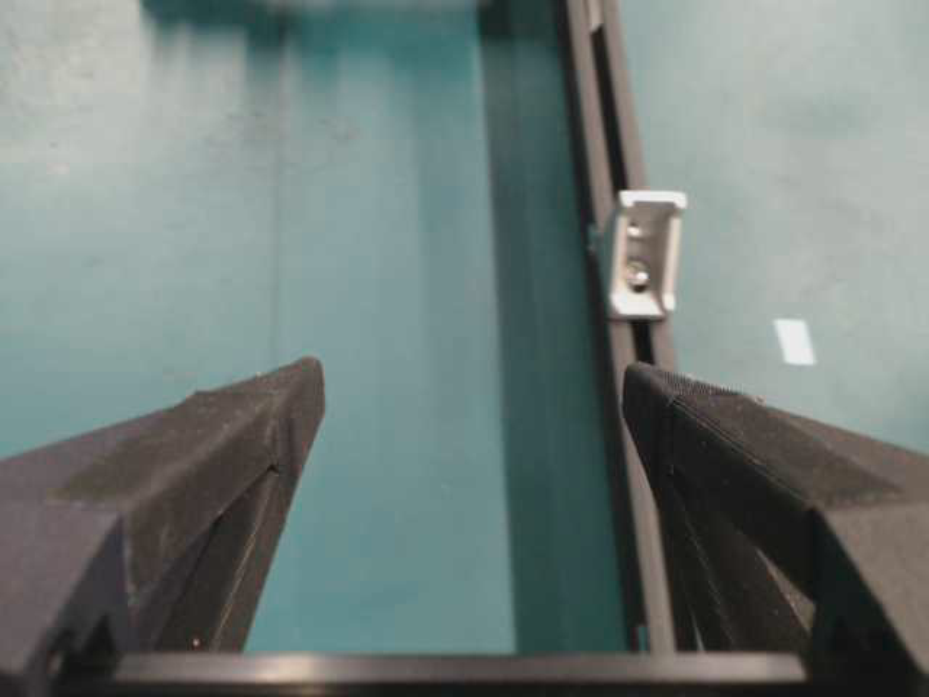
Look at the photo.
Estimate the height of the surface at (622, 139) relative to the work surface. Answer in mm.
35
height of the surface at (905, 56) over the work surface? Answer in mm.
0
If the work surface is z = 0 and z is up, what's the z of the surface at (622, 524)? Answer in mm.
27
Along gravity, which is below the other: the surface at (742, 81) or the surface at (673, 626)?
surface at (742, 81)
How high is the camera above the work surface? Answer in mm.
265
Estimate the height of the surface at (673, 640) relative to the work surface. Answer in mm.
32
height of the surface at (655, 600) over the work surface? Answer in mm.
34
